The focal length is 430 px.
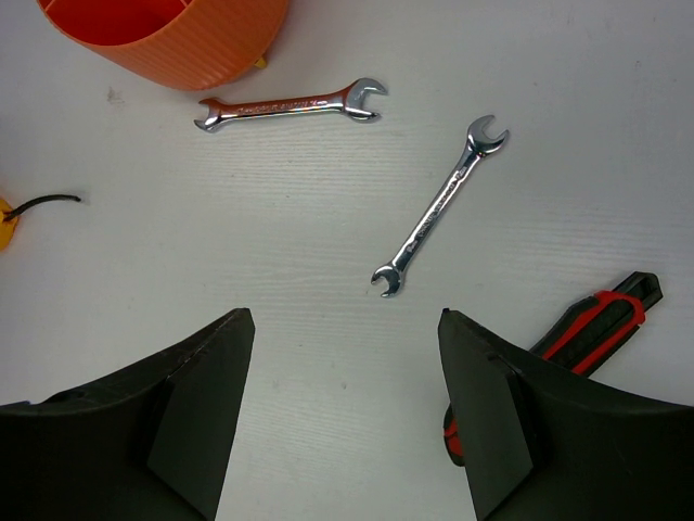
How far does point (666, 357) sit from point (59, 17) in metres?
0.415

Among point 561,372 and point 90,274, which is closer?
point 561,372

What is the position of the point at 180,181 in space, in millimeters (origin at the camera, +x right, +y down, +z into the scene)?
(-129, -61, 339)

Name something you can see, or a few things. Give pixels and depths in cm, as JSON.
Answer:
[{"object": "level wrench", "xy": [287, 105], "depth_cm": 31.0}, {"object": "tub", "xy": [195, 49], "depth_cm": 25.5}]

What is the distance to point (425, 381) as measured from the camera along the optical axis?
0.930ft

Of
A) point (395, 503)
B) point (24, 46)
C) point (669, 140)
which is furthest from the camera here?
point (24, 46)

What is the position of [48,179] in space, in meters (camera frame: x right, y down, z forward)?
(-0.265, -0.071, 0.380)

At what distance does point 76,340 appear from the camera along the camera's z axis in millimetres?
370

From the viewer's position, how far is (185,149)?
0.337 metres

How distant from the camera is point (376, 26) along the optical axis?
0.960 feet

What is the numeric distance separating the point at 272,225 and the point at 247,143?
6.5 cm

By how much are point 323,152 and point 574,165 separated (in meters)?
0.162

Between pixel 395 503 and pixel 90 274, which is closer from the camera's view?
pixel 395 503

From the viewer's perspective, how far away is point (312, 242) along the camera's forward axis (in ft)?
1.006

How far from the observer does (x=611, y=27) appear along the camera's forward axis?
252 millimetres

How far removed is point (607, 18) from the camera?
0.827ft

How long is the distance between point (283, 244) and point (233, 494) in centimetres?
19.6

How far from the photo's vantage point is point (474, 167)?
274mm
